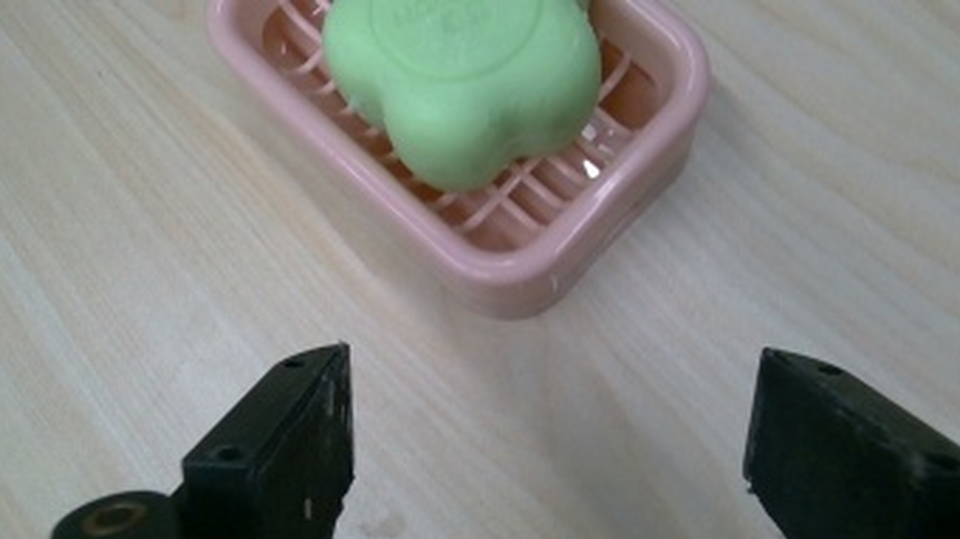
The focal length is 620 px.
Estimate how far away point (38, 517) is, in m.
0.178
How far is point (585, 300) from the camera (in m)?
0.173
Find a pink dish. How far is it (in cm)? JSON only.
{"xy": [484, 232], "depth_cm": 16.1}
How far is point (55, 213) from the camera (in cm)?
19.4
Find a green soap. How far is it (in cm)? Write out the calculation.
Pixel: (467, 74)
Edges: (345, 95), (594, 95)
Size in pixels = 594 - 345 = 249 px
Physical size ≈ 5.7 cm
Distance = focal length * physical size / size in pixels = 620 * 5.7 / 249 = 14.2 cm
